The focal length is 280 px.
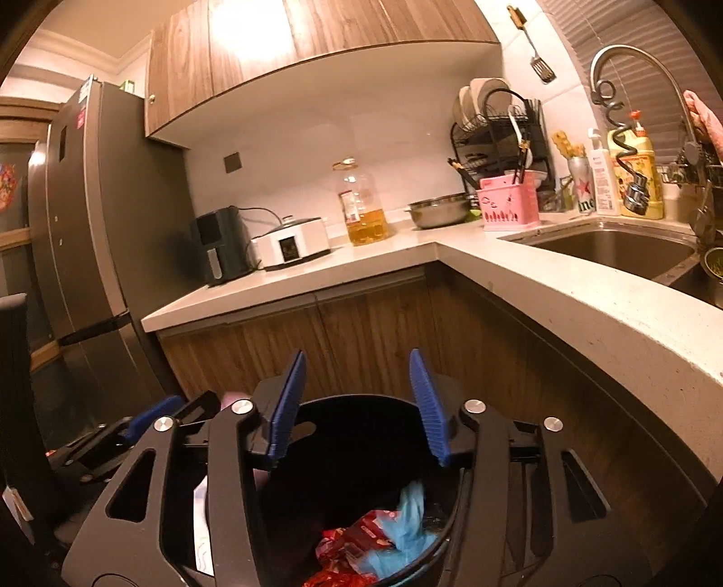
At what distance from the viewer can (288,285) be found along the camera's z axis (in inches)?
27.67

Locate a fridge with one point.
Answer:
[90, 225]

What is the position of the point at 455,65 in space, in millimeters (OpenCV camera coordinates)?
(448, -1024, 901)

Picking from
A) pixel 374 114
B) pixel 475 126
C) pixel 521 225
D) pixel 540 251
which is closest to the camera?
pixel 540 251

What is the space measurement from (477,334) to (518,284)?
319mm

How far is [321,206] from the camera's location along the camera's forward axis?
1.20 meters

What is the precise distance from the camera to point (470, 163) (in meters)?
1.08

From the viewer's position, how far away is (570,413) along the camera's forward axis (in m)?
0.22

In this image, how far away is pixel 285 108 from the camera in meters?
1.09

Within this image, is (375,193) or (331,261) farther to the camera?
(375,193)

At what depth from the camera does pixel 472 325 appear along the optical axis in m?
0.59

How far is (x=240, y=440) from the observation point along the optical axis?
0.07 m

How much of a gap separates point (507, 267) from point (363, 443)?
0.910ft

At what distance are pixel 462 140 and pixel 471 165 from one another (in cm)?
12.6

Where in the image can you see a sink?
[610, 249]

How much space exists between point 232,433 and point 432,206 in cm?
102.4

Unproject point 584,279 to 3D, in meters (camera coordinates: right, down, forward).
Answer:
(0.223, -0.008, 0.203)

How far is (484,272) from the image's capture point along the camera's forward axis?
0.39 meters

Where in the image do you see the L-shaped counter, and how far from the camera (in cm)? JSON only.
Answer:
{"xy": [542, 289], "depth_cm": 22.9}

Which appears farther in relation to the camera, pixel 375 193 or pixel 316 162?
pixel 316 162
